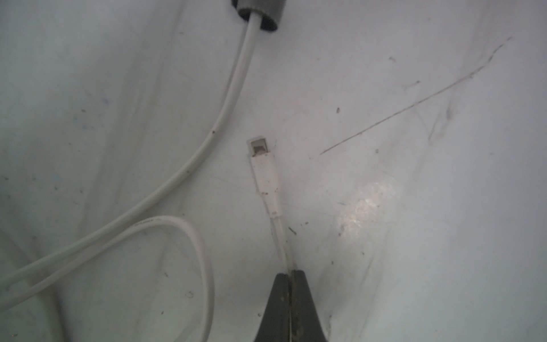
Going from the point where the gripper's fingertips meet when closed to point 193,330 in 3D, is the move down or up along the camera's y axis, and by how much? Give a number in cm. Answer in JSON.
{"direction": "down", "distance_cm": 2.2}

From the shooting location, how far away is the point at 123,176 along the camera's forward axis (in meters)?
0.086

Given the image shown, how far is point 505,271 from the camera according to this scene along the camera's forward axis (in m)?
0.089

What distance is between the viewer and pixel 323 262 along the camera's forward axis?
90mm

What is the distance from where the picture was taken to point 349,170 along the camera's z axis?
3.36 inches

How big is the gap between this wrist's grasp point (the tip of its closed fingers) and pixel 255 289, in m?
0.014

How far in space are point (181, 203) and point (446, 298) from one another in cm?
13.1

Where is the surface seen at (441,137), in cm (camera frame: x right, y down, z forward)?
(6.9, -1.4, 8.3)

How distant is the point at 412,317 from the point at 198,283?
0.340 ft

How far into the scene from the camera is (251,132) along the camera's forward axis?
8.4 cm

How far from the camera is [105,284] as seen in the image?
92 mm

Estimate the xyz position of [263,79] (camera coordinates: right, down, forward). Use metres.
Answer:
(-0.008, -0.037, 0.082)

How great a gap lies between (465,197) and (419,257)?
3.2 centimetres

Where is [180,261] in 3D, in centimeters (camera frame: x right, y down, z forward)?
(-4.9, 3.9, 9.0)

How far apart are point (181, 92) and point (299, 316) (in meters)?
0.094

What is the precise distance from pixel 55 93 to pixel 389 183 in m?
0.150

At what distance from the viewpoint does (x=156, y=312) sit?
0.305ft

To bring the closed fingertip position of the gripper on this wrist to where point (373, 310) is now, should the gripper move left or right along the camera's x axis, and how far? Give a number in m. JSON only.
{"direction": "right", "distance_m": 0.043}

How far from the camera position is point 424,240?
0.289 feet

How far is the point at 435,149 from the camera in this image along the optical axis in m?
0.084

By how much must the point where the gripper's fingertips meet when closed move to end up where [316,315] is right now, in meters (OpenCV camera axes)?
(0.011, -0.004, -0.028)

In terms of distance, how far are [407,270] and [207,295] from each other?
0.311 ft
